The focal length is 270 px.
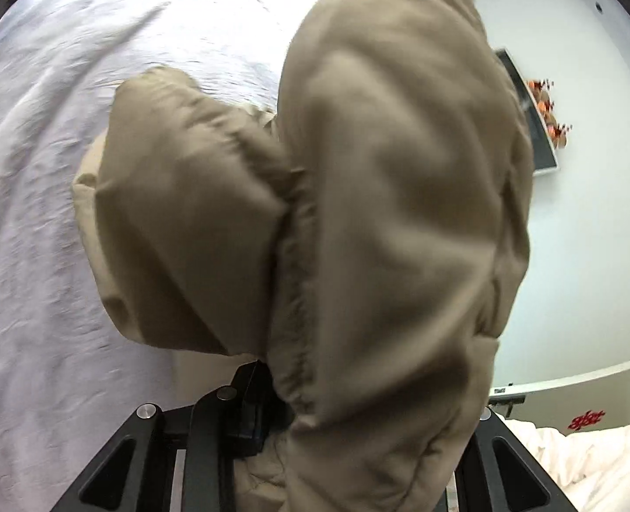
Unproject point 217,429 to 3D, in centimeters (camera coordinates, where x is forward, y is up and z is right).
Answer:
(5.8, -4.5, -2.6)

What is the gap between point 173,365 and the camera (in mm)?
165

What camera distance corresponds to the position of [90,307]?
0.14 meters

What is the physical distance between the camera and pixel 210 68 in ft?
0.91

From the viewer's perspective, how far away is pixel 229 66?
305mm

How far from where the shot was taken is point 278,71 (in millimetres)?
398

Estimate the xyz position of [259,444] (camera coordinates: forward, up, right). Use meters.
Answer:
(0.059, -0.051, -0.015)

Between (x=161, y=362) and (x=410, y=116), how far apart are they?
0.20 metres

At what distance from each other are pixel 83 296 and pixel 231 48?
1.277ft

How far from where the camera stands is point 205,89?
0.27 metres

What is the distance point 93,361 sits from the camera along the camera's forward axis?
0.13 metres

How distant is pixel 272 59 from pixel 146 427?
529mm

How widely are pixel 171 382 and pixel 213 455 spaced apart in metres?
0.14

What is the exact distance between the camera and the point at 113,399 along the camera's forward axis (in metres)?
0.12

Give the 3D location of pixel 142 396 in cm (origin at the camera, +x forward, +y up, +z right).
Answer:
(13.8, -9.3, -11.8)

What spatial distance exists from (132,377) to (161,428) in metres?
0.12

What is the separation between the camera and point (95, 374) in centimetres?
12.3
